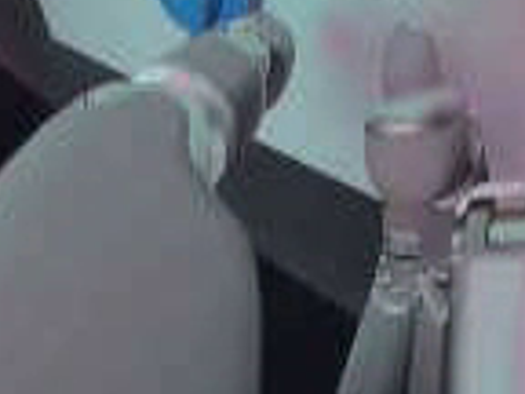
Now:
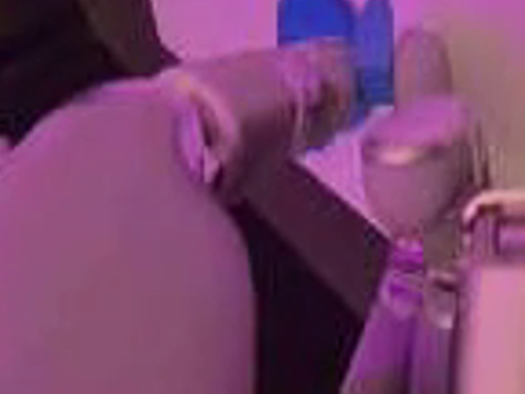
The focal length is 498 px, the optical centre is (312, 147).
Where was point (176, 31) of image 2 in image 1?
[61, 8]
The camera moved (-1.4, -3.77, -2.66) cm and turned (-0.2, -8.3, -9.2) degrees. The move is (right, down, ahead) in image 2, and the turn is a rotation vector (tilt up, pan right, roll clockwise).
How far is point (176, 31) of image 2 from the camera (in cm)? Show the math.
Same point in image 1: (61, 8)
Lens distortion: too large to triangulate
Depth by eye ≈ 42.0 cm
